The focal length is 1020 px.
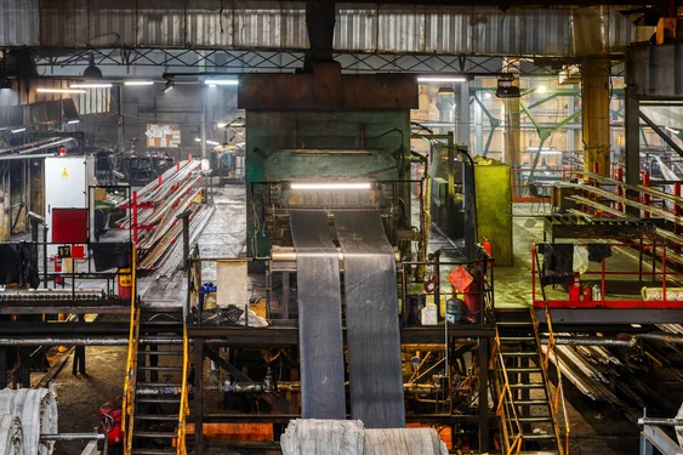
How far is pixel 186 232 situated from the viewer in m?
18.4

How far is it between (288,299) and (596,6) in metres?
14.6

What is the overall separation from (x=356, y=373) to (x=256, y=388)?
2.64m

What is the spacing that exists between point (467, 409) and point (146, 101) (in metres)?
40.1

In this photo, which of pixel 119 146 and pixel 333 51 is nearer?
pixel 333 51

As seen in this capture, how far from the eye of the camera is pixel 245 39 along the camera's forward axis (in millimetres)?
26420

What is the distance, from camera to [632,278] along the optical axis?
20.6 meters

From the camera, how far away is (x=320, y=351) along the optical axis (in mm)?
15988

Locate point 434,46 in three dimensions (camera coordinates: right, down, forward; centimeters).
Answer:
(246, -475, 2693)

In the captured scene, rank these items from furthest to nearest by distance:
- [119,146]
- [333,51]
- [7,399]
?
[119,146] > [333,51] > [7,399]

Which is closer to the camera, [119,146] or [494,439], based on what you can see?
[494,439]

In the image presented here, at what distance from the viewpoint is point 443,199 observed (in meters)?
27.9

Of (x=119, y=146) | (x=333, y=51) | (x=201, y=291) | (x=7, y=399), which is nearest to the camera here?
(x=7, y=399)

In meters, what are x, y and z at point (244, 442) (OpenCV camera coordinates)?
(-1.71, 3.79, 18.03)

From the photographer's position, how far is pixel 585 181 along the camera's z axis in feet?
91.6

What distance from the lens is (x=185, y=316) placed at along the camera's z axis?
17228 mm

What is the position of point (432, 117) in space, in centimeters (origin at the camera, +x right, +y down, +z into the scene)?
(546, -663, 6147)

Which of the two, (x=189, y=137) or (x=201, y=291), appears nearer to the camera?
(x=201, y=291)

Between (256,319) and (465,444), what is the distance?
4.99m

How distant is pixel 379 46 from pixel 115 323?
1160 cm

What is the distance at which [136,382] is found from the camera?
56.0 feet

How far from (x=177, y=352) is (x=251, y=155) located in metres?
5.64

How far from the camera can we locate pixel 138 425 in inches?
732
